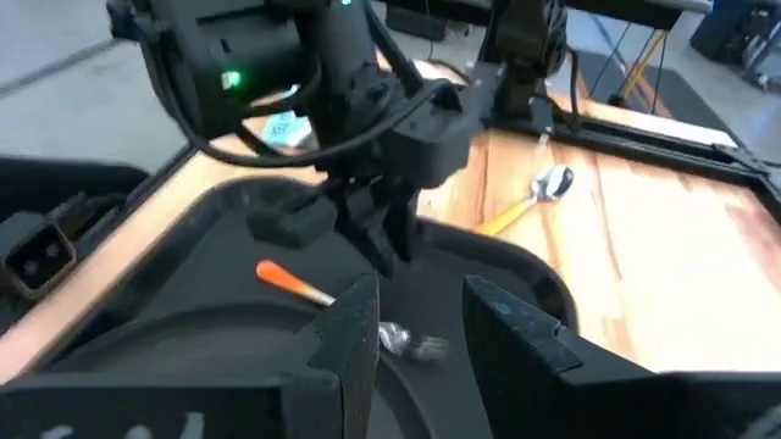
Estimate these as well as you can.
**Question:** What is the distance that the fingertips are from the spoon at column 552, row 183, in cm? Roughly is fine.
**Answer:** roughly 42 cm

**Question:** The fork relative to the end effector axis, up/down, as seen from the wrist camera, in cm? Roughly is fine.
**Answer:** You need 14 cm down.

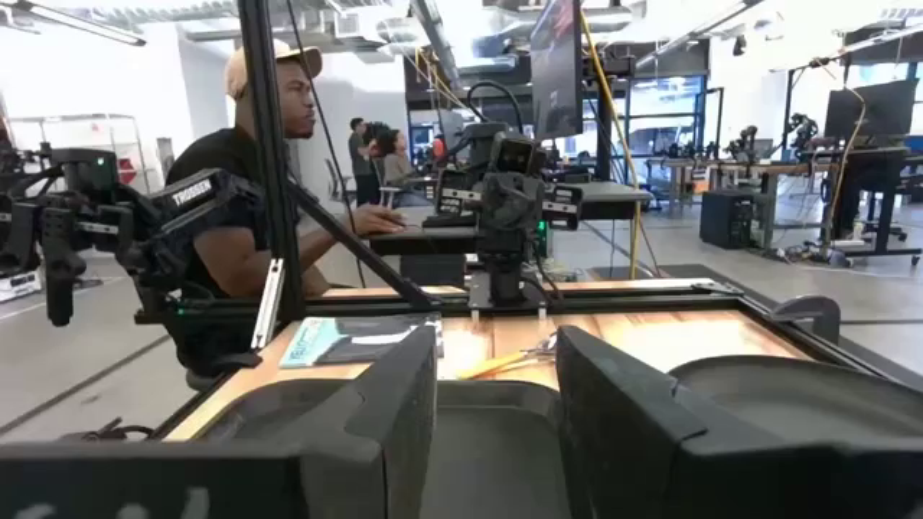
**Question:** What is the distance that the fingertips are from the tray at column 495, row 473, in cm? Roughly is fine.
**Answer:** roughly 32 cm

